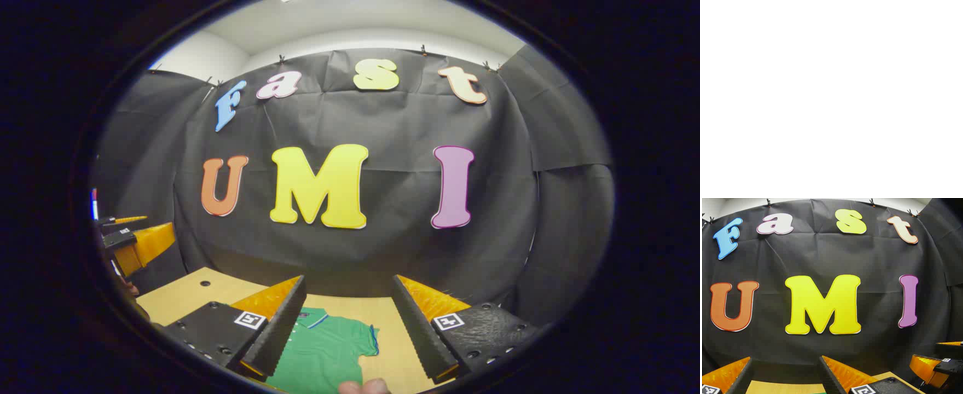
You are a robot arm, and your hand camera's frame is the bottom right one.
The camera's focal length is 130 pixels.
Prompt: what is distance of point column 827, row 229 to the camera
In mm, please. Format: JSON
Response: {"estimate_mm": 584}

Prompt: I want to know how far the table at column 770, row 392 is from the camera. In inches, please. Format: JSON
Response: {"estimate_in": 13.4}

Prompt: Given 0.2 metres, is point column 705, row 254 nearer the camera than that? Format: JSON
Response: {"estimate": false}

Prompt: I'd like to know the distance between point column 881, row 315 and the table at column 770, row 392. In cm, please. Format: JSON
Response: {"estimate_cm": 66.3}

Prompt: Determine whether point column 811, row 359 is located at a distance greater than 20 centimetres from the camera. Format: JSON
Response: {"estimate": true}

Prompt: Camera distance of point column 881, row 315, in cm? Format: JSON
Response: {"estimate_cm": 57.5}

